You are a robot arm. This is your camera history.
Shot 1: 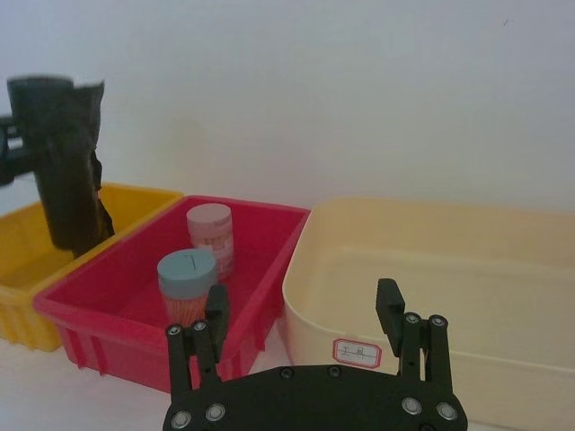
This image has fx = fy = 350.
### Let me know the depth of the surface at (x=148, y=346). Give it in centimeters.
24.4 cm.

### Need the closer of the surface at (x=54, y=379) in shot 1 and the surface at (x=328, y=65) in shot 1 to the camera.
The surface at (x=54, y=379) in shot 1.

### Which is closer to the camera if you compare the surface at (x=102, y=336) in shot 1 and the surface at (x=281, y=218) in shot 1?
The surface at (x=102, y=336) in shot 1.

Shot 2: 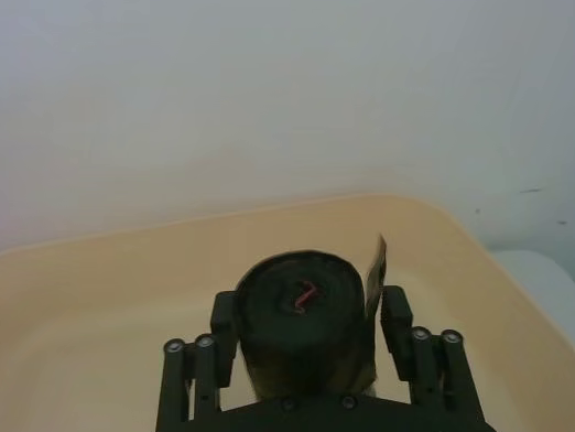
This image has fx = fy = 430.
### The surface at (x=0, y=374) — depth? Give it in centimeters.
30.7 cm.

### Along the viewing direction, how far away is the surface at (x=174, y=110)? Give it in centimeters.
30.8 cm.

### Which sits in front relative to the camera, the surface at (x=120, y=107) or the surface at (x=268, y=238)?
The surface at (x=120, y=107).

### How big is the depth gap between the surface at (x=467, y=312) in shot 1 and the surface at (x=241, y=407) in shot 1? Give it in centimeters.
26.9 cm.

